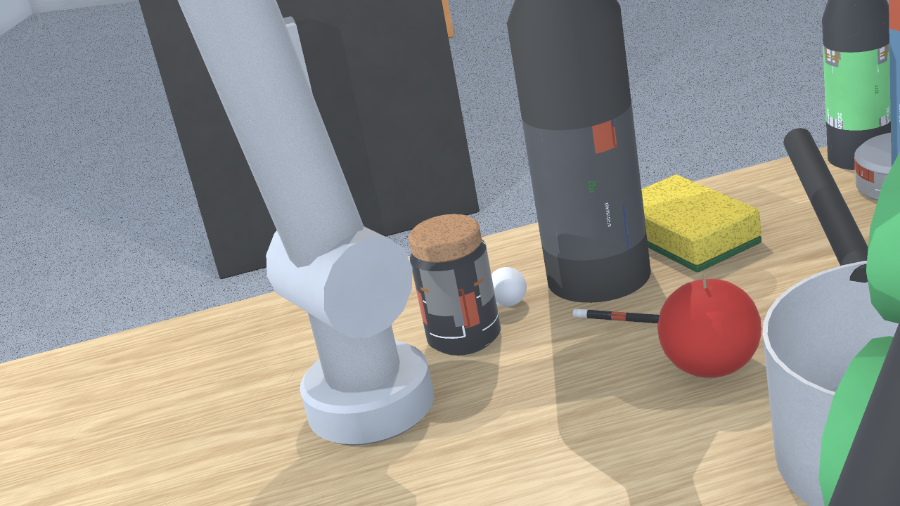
If I'm looking through this camera, how far away is the sponge seen at (697, 223) (cm)? No need to be exact. Number only. Answer: 108
Give the 3D distance separating the ball seen at (508, 286) and the jar seen at (454, 284). (Unit: cm) No need to be exact. Number only. Answer: 8
What's the camera's distance to the jar seen at (454, 284) (cm)? No need to be exact. Number only. Answer: 98
Can you tell how far the ball seen at (508, 286) is from the camera (cm)? No need to be exact. Number only. Answer: 105
From where the camera sits, does the point at (700, 176) lie nearer than the point at (481, 128)? Yes or no? Answer: Yes.
